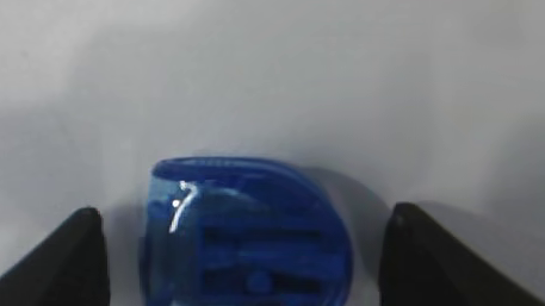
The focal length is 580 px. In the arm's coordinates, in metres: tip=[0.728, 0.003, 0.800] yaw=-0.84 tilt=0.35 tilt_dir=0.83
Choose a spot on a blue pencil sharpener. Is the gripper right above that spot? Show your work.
Blue pencil sharpener: pixel (247, 272)
Spot straight below the gripper: (240, 222)
Error right in the image ≈ 0.001 m
Error up in the image ≈ -0.006 m
Image right, in the arm's axes = (cos(yaw), sin(yaw)) = (cos(-0.84), sin(-0.84)) = (0.667, -0.745)
Image up, in the arm's axes = (-sin(yaw), cos(yaw)) = (0.745, 0.667)
Move = error right · image right + error up · image up = 0.001 · (0.667, -0.745) + (-0.006) · (0.745, 0.667) = (-0.004, -0.005) m
New position = tip + move = (0.728, 0.003) + (-0.004, -0.005) = (0.724, -0.002) m
Distance to move = √((-0.004)² + (-0.005)²) = 0.006 m
Lined up (within 0.02 m)? 0.006 < 0.02, so yes
